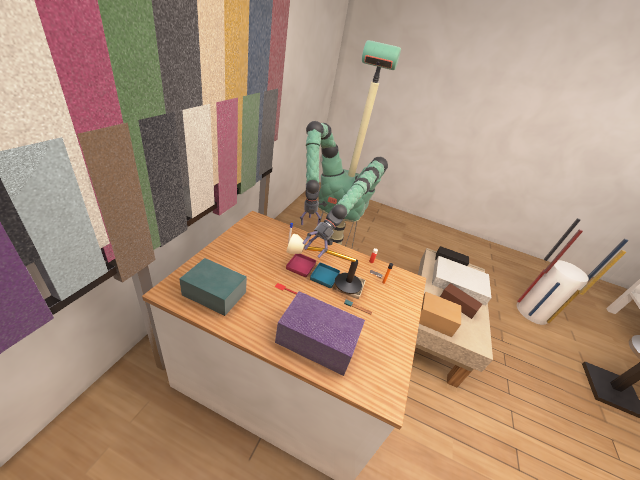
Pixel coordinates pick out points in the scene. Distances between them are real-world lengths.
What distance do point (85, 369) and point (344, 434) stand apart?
150.8 cm

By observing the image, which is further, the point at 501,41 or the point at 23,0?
the point at 501,41

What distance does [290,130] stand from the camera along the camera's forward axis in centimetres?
308.0

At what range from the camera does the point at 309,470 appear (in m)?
1.66

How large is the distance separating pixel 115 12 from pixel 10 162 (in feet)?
1.73

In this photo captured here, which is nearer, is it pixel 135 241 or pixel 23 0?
pixel 23 0

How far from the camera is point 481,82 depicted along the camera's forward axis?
3185 millimetres

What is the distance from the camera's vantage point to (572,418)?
2178 millimetres

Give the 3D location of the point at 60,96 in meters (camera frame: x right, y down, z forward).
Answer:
(-0.729, -0.403, 0.841)

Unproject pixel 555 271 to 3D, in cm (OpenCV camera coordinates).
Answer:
(209.3, 28.0, 266.3)

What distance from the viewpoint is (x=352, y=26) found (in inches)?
132.55

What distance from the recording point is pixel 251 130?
1.80m

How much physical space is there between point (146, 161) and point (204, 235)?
3.940ft

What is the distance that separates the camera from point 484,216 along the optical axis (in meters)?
3.87

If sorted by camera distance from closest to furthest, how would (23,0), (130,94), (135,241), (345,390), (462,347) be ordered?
(23,0), (130,94), (345,390), (135,241), (462,347)

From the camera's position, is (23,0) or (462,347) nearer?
(23,0)

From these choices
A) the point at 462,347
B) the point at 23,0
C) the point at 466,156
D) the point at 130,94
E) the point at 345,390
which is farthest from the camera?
the point at 466,156

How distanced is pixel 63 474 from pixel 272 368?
4.025 ft

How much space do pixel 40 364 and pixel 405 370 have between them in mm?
1727

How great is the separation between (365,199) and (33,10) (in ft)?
5.68

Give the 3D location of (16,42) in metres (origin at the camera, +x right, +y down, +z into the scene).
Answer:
(-0.729, -0.474, 0.719)

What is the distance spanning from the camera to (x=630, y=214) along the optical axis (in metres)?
3.28

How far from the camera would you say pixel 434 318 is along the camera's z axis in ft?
6.46
